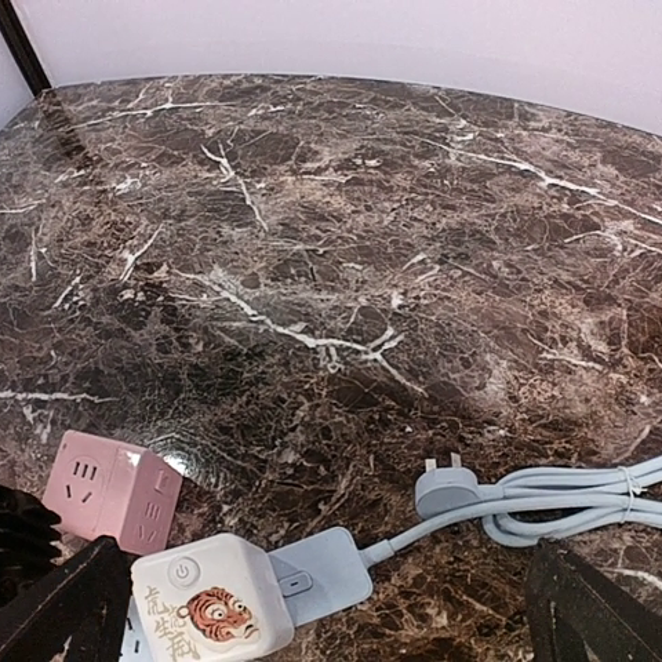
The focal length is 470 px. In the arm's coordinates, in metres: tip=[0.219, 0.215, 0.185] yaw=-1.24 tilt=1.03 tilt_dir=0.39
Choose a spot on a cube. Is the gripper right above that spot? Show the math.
Cube: at (115, 488)
Where the gripper would land: (357, 592)
Error right in the image ≈ -0.128 m
Error up in the image ≈ 0.046 m
Image right, in the arm's axes = (cos(yaw), sin(yaw)) = (cos(-1.24), sin(-1.24)) = (0.325, -0.946)
Image up, in the arm's axes = (-sin(yaw), cos(yaw)) = (0.946, 0.325)
Move = error right × image right + error up × image up = -0.128 × (0.325, -0.946) + 0.046 × (0.946, 0.325) = (0.002, 0.136) m
New position = tip + move = (0.219, 0.215) + (0.002, 0.136) = (0.221, 0.351) m
Length of the move = √(0.002² + 0.136²) = 0.136 m
Lined up (within 0.02 m)? 0.136 ≥ 0.02, so no
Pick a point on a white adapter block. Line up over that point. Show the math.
White adapter block: at (210, 603)
Where the gripper would land: (357, 592)
Error right in the image ≈ -0.059 m
Error up in the image ≈ -0.009 m
Image right, in the arm's axes = (cos(yaw), sin(yaw)) = (cos(-1.24), sin(-1.24)) = (0.325, -0.946)
Image up, in the arm's axes = (-sin(yaw), cos(yaw)) = (0.946, 0.325)
Move = error right × image right + error up × image up = -0.059 × (0.325, -0.946) + (-0.009) × (0.946, 0.325) = (-0.028, 0.053) m
New position = tip + move = (0.219, 0.215) + (-0.028, 0.053) = (0.191, 0.268) m
Length of the move = √((-0.028)² + 0.053²) = 0.060 m
Lined up before the move (within 0.02 m)? 0.060 ≥ 0.02, so no
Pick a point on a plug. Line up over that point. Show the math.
Plug: at (446, 488)
Where the gripper would land: (357, 592)
Error right in the image ≈ 0.048 m
Error up in the image ≈ 0.052 m
Image right, in the arm's axes = (cos(yaw), sin(yaw)) = (cos(-1.24), sin(-1.24)) = (0.325, -0.946)
Image up, in the arm's axes = (-sin(yaw), cos(yaw)) = (0.946, 0.325)
Move = error right × image right + error up × image up = 0.048 × (0.325, -0.946) + 0.052 × (0.946, 0.325) = (0.065, -0.029) m
New position = tip + move = (0.219, 0.215) + (0.065, -0.029) = (0.284, 0.186) m
Length of the move = √(0.065² + (-0.029)²) = 0.071 m
Lined up before the move (within 0.02 m)? 0.071 ≥ 0.02, so no
